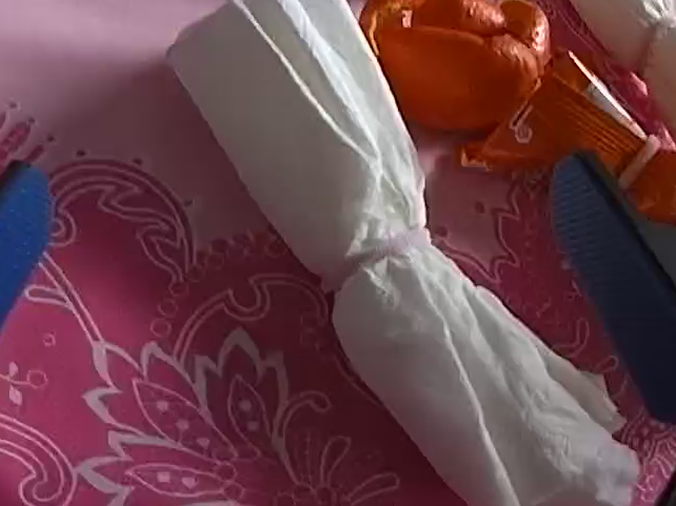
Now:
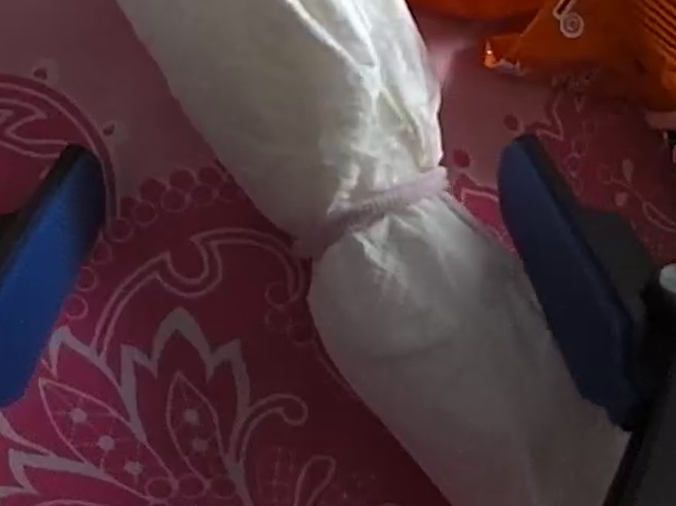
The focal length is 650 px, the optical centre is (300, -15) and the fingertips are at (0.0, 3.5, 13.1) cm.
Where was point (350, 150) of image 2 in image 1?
[361, 213]
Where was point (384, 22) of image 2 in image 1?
[386, 130]
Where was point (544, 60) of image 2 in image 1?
[504, 159]
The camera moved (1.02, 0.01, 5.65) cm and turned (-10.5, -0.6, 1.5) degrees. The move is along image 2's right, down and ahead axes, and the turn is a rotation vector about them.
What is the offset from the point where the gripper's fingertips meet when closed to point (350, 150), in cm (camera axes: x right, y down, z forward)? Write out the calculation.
In image 1: (361, 213)
Lens distortion: too large to triangulate
Depth by eye ≈ 9.9 cm
Right of the camera = (x - centre x) * depth / focal length = (350 - 300) * 9.9 / 650 = 0.8 cm
Down from the camera = (y - centre y) * depth / focal length = (150 - (-15)) * 9.9 / 650 = 2.5 cm
From the fingertips = (right, down, depth) - fingertips = (0.8, 2.5, 9.9) - (0.0, 3.5, 13.1) = (0.8, -1.0, -3.2) cm
Between the fingers? maybe
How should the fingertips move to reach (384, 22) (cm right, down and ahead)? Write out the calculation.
In image 1: (386, 130)
Lens distortion: too large to triangulate
Depth by eye ≈ 11.1 cm
Right of the camera = (x - centre x) * depth / focal length = (384 - 300) * 11.1 / 650 = 1.4 cm
Down from the camera = (y - centre y) * depth / focal length = (22 - (-15)) * 11.1 / 650 = 0.6 cm
From the fingertips = (right, down, depth) - fingertips = (1.4, 0.6, 11.1) - (0.0, 3.5, 13.1) = (1.4, -2.9, -2.0) cm
Between the fingers? no
